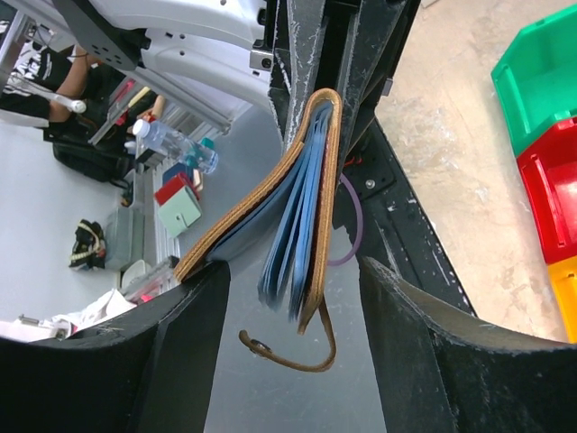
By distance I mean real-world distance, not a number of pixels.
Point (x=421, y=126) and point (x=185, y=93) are 46.8 cm apart.
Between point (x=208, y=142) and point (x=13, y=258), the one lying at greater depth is point (x=13, y=258).
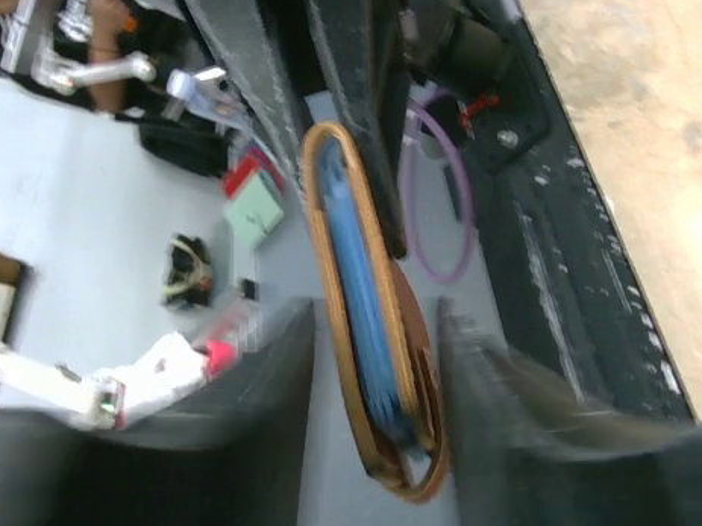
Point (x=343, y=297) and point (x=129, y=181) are 291.7 cm apart.
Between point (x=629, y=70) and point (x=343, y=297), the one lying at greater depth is point (x=629, y=70).
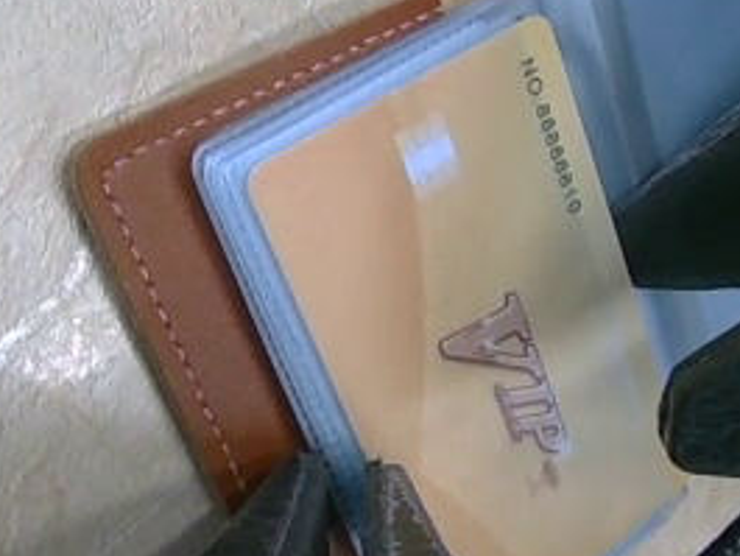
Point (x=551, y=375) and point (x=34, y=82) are 8.5 cm apart.
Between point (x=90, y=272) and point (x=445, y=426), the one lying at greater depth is point (x=445, y=426).
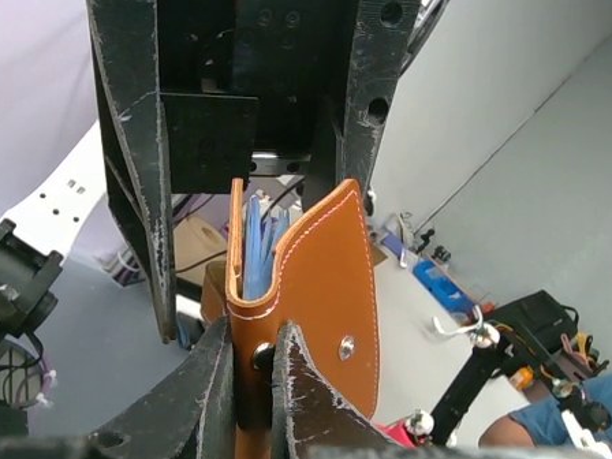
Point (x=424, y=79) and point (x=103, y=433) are 276.5 cm apart.
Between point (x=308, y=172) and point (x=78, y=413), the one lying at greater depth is point (x=78, y=413).
